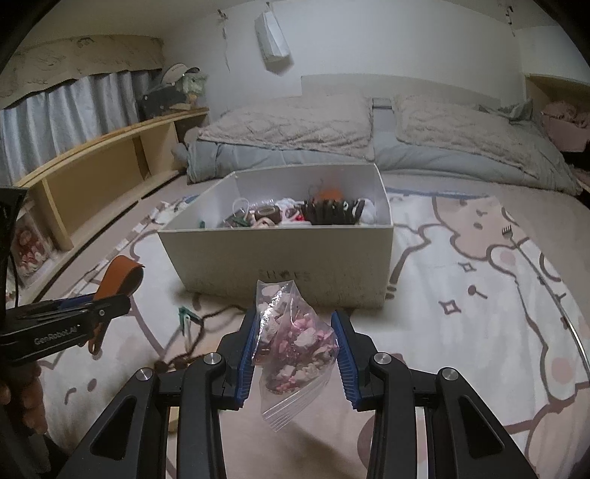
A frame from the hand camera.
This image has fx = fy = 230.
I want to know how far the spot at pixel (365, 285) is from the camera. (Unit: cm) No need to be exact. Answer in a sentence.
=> The range from the camera to the spot at pixel (365, 285) is 25 cm.
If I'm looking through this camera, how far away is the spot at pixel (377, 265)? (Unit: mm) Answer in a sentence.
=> The z-distance from the camera to the spot at pixel (377, 265) is 232 mm.
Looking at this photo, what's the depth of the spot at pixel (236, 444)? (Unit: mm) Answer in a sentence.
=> Seen from the camera, the spot at pixel (236, 444) lies at a depth of 139 mm.
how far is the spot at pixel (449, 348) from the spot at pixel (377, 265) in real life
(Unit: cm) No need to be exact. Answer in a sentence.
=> The actual distance between the spot at pixel (377, 265) and the spot at pixel (449, 348) is close to 13 cm.
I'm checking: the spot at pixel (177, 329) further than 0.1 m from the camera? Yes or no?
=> yes
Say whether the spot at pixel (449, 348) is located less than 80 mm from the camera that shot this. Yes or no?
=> no
